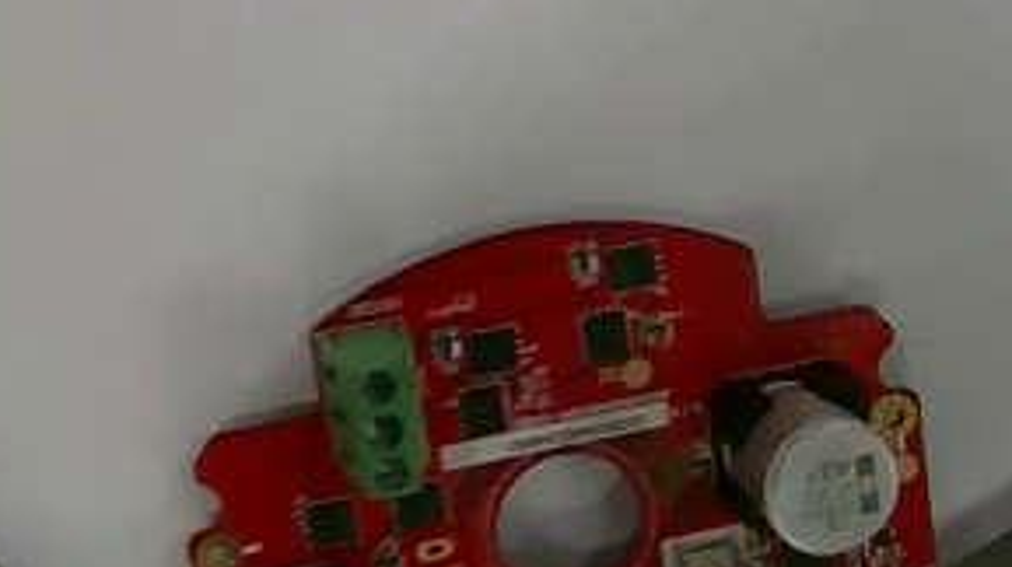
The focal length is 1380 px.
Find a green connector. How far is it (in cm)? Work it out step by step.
Location: (369, 390)
Edges: (360, 325), (388, 498)
Span in the image = √((388 − 360)² + (498 − 325)²) = 175 px
Actual span ≈ 2.0 cm
Distance from the camera = focal length × actual span / span in the image = 1380 × 2.0 / 175 = 15.8 cm
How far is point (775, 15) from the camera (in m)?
0.16
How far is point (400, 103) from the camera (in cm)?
15.6
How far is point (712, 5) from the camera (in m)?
0.16
